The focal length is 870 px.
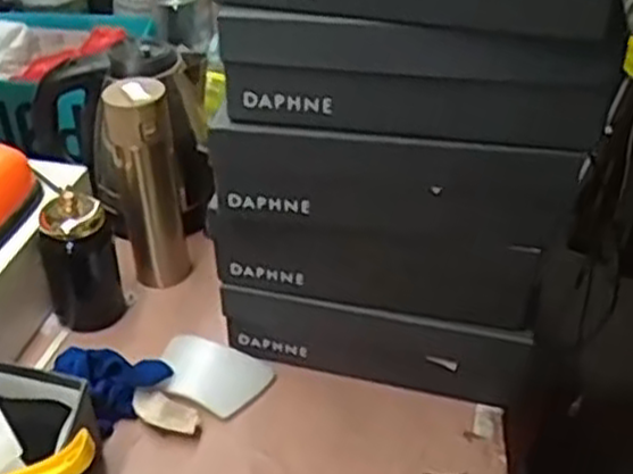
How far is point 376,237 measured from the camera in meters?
0.751

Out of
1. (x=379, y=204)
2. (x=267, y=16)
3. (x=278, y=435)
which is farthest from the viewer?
(x=278, y=435)

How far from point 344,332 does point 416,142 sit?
23.0 centimetres

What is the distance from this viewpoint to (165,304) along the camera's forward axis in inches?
38.48

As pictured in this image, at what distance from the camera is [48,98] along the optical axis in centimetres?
96.0

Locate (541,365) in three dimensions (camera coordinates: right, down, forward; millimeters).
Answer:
(270, 155, 1072)

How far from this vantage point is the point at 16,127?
1.104 m

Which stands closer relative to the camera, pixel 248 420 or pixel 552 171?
pixel 552 171

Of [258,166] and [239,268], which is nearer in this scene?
[258,166]

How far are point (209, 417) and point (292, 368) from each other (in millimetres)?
104

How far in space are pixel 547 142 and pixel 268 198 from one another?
0.751 feet

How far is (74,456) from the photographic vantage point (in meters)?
0.646

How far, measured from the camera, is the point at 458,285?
77.4cm

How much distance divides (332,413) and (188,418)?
140 millimetres

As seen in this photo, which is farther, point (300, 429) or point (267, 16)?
point (300, 429)

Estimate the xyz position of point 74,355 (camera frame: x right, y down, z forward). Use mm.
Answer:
(-230, 112, 812)

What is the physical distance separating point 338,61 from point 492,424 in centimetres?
37.7

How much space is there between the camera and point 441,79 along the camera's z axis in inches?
25.98

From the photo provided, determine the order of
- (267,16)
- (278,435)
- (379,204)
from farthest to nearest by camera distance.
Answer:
(278,435), (379,204), (267,16)

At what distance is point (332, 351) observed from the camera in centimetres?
86.5

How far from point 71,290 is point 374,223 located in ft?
1.155

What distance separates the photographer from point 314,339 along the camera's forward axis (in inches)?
33.84

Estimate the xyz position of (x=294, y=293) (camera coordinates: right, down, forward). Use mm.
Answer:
(-21, 54, 829)
